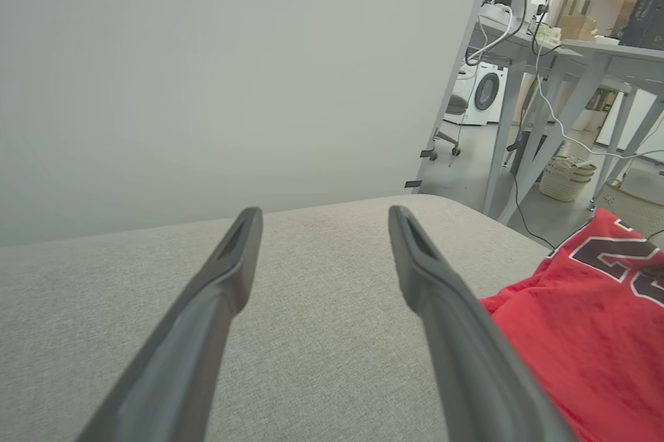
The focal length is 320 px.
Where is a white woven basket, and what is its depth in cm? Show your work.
Location: (565, 180)
Endpoints: (558, 199), (575, 157)
Size in the image = √((575 − 558)² + (199 − 157)²) = 45 px
Real size ≈ 26.7 cm
Distance = focal length × real size ÷ size in the image = 320 × 26.7 ÷ 45 = 189.9 cm
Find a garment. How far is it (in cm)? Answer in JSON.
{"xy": [620, 336], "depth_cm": 25.2}
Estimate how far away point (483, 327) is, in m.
0.066
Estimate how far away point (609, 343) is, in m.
0.252
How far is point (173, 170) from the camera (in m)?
0.589
